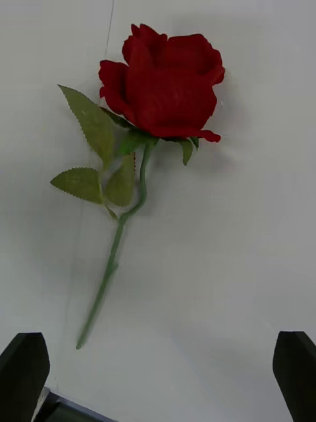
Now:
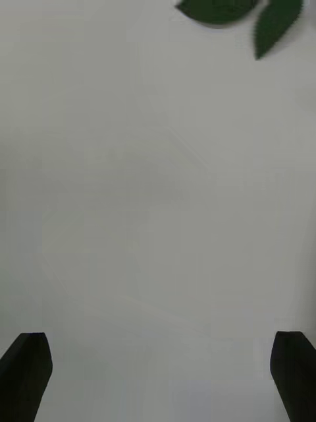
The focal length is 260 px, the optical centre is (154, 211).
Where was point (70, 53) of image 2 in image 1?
out of view
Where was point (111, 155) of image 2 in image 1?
out of view
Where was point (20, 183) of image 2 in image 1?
[278, 85]
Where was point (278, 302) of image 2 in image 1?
out of view
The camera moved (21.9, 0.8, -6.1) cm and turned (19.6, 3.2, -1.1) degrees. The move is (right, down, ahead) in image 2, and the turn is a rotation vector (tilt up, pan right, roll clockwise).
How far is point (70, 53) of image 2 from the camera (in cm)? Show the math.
Same point in image 1: out of view, so can't triangulate
Estimated depth ≈ 27.4 cm
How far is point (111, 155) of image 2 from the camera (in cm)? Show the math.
Same point in image 1: out of view, so can't triangulate
Estimated depth ≈ 24.9 cm
